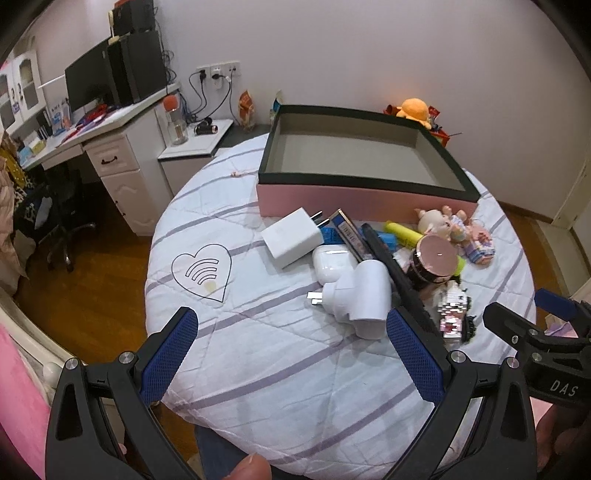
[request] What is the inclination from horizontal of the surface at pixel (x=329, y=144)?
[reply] 1 degree.
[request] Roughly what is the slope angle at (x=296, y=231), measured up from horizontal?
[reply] 16 degrees.
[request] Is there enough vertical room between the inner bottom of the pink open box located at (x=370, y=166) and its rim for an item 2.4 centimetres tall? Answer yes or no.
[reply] Yes.
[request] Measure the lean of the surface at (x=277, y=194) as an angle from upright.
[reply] 3 degrees.
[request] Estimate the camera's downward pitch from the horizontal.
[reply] 51 degrees.
